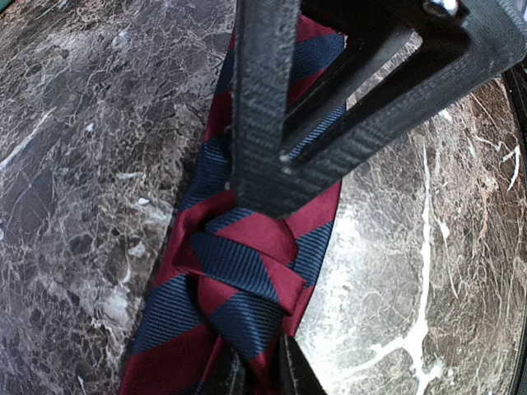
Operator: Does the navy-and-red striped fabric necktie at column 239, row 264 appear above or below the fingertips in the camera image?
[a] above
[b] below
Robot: a
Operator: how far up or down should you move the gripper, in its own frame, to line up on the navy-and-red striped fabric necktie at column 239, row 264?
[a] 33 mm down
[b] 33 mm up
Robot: b
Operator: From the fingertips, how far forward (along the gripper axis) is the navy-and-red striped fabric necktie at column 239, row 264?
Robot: 8 mm
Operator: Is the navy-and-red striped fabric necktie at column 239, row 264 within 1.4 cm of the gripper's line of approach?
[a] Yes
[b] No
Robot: b
